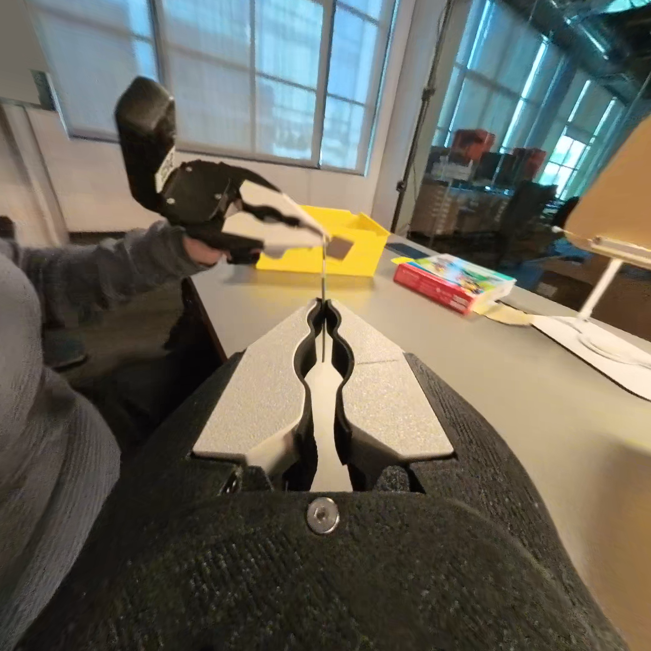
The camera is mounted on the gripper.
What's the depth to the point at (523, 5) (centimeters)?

Measured from the camera, the point at (523, 5) is 330 centimeters away.

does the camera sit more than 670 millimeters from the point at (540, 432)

no

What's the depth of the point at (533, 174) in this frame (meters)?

The point at (533, 174) appears at a camera distance of 4.21 meters.

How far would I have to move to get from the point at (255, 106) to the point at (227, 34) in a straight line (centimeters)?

Going straight from the point at (255, 106) to the point at (227, 34) covers 50 centimeters.

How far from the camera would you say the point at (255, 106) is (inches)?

From the viewpoint of this photo, the point at (255, 106) is 104 inches away.

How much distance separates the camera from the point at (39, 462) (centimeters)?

Measured from the camera, the point at (39, 462) is 18 centimeters away.

